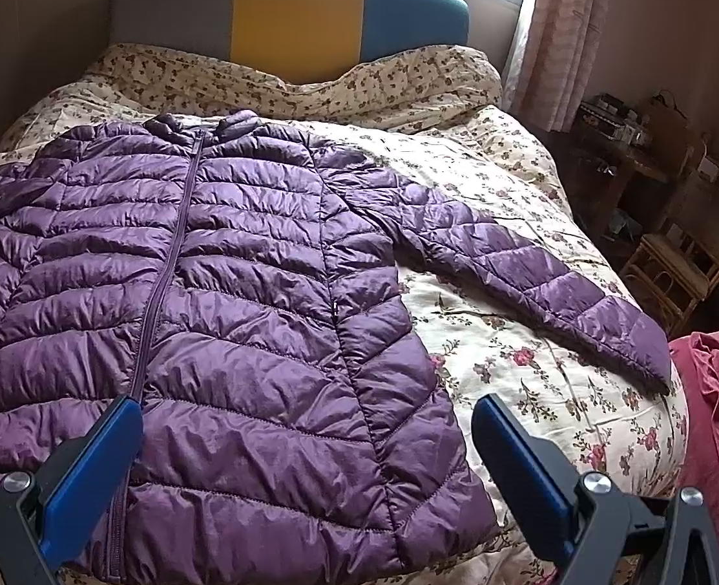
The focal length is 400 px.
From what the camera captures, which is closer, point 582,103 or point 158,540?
point 158,540

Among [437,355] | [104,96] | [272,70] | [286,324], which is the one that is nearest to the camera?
[286,324]

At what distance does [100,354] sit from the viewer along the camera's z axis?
0.729ft

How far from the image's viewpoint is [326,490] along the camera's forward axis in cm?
20.0

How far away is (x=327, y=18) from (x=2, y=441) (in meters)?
1.197

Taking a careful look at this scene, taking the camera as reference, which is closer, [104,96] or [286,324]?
[286,324]

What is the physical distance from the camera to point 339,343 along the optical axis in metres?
0.296

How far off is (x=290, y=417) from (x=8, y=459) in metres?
0.178

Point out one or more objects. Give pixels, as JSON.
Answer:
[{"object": "wicker chair", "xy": [687, 257]}]

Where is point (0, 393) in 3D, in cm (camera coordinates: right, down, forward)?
(-23.4, 7.0, 17.6)

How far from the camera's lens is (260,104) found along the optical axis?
3.241 ft

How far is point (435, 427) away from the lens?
0.805 ft

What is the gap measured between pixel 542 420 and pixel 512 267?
0.188 meters

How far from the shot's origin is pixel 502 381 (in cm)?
33.9

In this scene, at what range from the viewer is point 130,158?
0.441m

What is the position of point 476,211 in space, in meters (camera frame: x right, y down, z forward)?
(0.159, -0.107, 0.512)

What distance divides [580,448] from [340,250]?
0.295 m

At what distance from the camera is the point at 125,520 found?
0.149m
